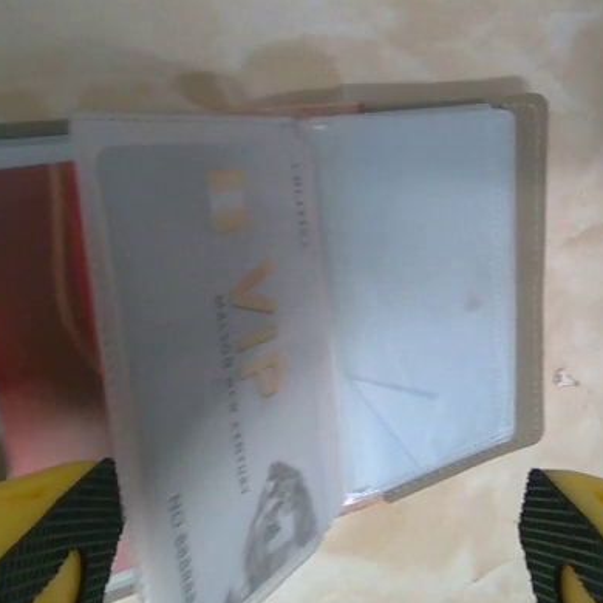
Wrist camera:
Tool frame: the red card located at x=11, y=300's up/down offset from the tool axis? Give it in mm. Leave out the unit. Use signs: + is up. 17
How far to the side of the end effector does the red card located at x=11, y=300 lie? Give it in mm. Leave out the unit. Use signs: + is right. -59
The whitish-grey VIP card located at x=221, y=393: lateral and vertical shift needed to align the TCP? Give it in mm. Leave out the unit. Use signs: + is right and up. (-19, 1)
